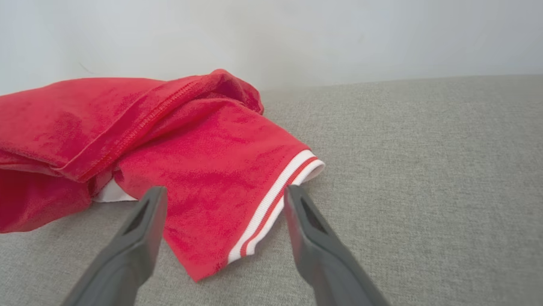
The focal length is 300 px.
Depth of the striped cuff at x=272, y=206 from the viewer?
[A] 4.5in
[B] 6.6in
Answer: B
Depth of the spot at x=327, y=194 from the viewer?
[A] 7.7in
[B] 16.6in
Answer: A
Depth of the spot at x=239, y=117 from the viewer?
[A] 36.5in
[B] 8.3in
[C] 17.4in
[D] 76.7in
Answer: B
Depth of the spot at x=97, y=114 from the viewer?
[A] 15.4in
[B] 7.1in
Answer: B
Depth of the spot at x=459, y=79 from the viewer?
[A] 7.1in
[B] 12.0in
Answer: B
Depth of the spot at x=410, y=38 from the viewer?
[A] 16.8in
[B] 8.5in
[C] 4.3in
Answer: A
